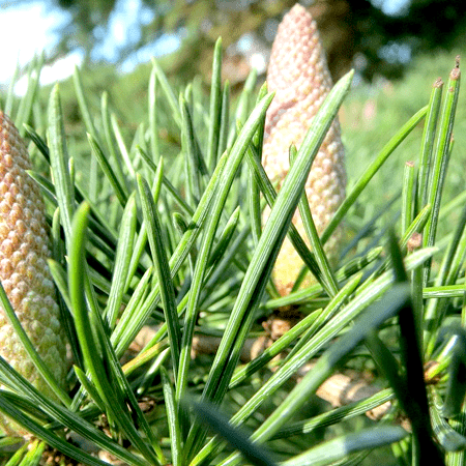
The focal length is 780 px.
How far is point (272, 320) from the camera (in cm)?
11.3
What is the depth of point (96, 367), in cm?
7.9
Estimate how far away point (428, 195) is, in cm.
9.2
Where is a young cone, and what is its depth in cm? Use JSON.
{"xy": [292, 126], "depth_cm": 11.1}
